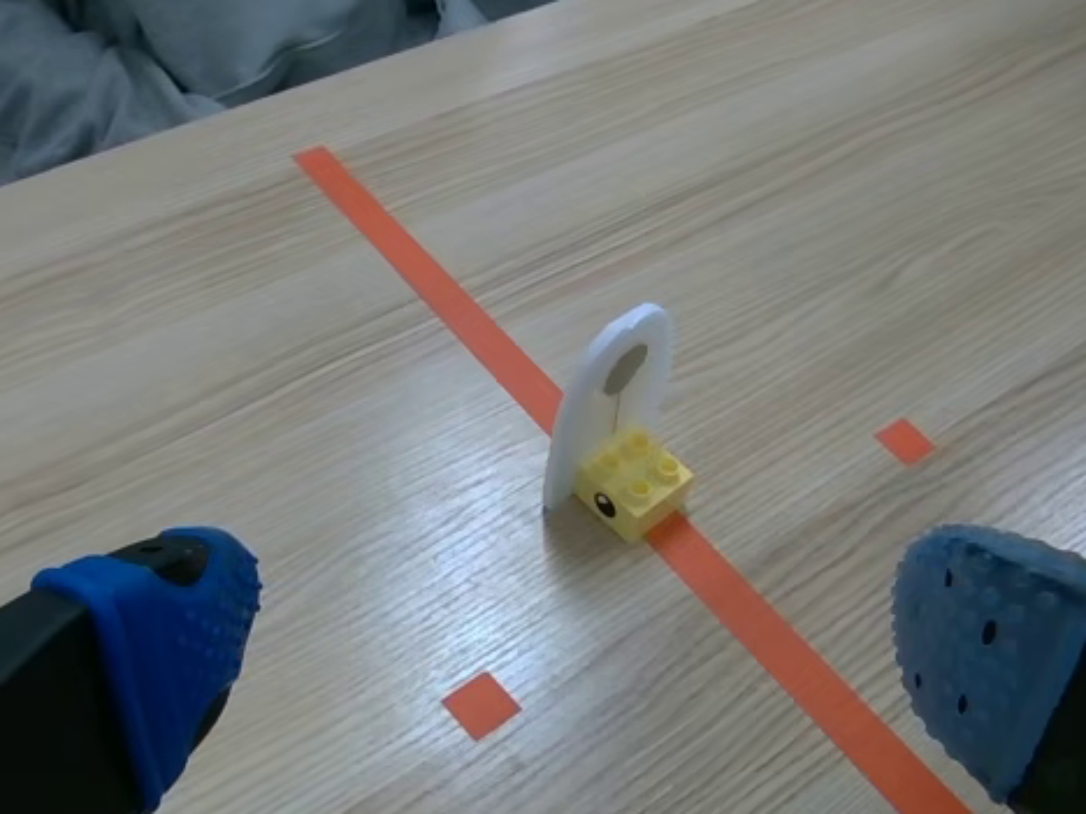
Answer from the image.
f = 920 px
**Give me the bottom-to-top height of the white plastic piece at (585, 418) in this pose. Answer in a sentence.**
It stands 8.1 centimeters high.

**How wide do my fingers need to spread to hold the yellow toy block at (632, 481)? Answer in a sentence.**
I'd say 3.7 centimeters.

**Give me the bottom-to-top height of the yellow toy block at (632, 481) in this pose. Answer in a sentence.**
I'd say 2.3 centimeters.

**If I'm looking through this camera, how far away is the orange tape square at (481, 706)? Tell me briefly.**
Around 32.0 centimeters.

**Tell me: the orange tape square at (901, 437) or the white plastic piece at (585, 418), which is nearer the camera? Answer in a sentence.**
It looks like the white plastic piece is nearer.

